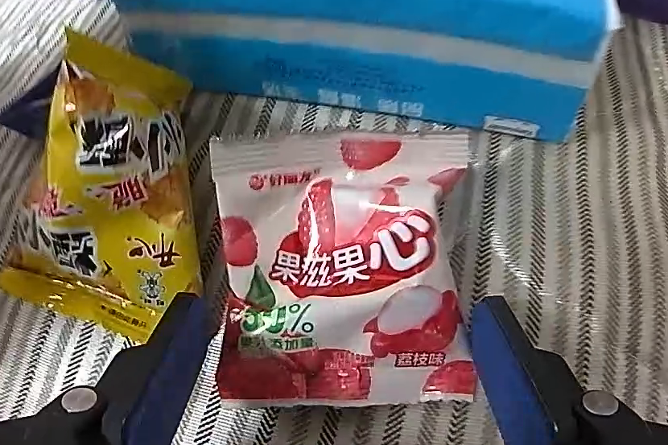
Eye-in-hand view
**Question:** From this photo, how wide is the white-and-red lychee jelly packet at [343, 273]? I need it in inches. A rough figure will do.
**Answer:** 2 inches.

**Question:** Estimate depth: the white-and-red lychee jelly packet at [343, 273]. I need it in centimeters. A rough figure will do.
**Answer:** 12 centimeters.

